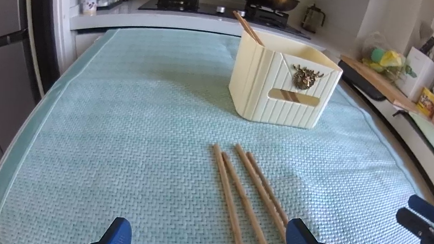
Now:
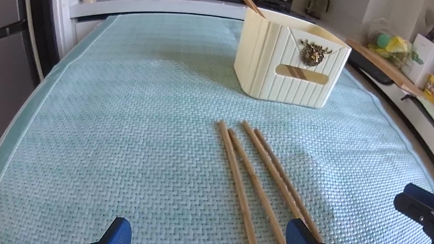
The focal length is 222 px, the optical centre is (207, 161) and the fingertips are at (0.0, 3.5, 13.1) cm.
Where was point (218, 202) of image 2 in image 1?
[211, 222]
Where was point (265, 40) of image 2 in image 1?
[259, 66]
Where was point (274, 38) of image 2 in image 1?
[267, 64]
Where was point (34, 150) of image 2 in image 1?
[38, 168]
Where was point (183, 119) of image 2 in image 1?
[180, 142]
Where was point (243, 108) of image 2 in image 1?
[236, 131]
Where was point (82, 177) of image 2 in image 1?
[86, 196]
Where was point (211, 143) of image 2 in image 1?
[206, 166]
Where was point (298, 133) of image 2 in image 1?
[288, 155]
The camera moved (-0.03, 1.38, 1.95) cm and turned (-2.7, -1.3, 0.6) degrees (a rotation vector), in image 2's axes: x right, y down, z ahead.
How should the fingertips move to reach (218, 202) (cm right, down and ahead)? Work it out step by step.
Same point in image 1: (211, 222)
Lens distortion: small
Without the rotation = (211, 222) rotated by (2.7, 1.3, -0.6) degrees = (217, 211)
Shift in y = 211 - 202 = 9 px, too small to triangulate
Estimated depth ≈ 20.3 cm
Right of the camera = (x - centre x) · depth / focal length = (218 - 207) · 20.3 / 222 = 1.0 cm
Down from the camera = (y - centre y) · depth / focal length = (202 - 161) · 20.3 / 222 = 3.7 cm
From the fingertips = (right, down, depth) - fingertips = (1.0, 3.7, 20.3) - (0.0, 3.5, 13.1) = (1.0, 0.2, 7.2) cm
Between the fingers? no
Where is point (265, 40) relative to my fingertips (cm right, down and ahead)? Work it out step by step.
Same point in image 1: (259, 66)
Lens distortion: too large to triangulate
Estimated depth ≈ 26.2 cm
Right of the camera ≈ 7.9 cm
Down from the camera ≈ -16.4 cm
From the fingertips = (right, down, depth) - fingertips = (7.9, -16.4, 26.2) - (0.0, 3.5, 13.1) = (7.9, -19.9, 13.1) cm
Between the fingers? no
